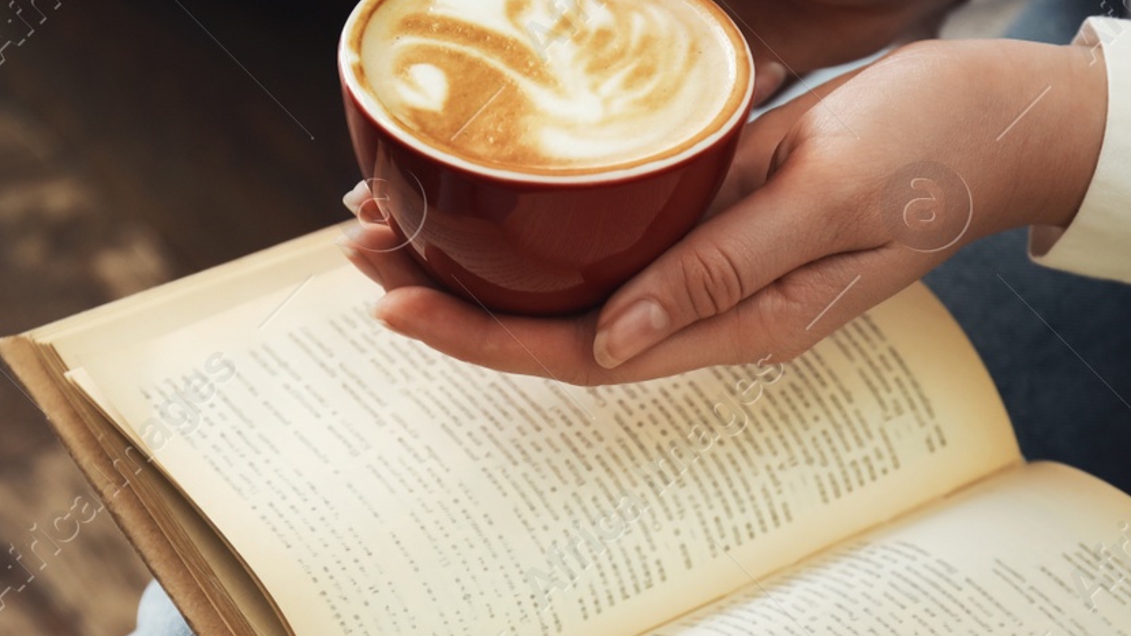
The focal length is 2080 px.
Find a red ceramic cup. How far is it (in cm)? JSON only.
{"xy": [525, 206], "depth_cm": 44.8}
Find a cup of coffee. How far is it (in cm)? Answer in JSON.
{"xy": [543, 115], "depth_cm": 46.6}
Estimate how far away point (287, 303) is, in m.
0.520
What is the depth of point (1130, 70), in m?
0.507
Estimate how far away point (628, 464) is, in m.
0.503
